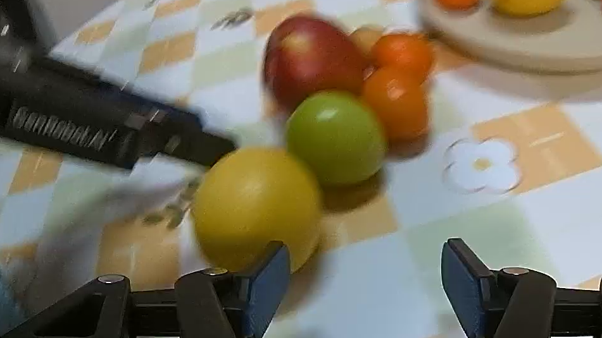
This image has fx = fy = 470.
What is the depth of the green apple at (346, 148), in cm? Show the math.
Actual span ~ 4.9 cm
Edges: (302, 102), (372, 175)
Span in pixels = sqrt((372 - 302)**2 + (175 - 102)**2) = 101 px
Depth = focal length * actual span / span in pixels = 470 * 4.9 / 101 = 22.8 cm
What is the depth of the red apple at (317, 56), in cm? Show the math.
Actual span ~ 5.6 cm
Edges: (262, 70), (357, 47)
Span in pixels = sqrt((357 - 262)**2 + (70 - 47)**2) = 98 px
Depth = focal length * actual span / span in pixels = 470 * 5.6 / 98 = 26.9 cm
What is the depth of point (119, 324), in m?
0.069
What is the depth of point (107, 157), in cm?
14.9
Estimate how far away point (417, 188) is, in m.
0.235
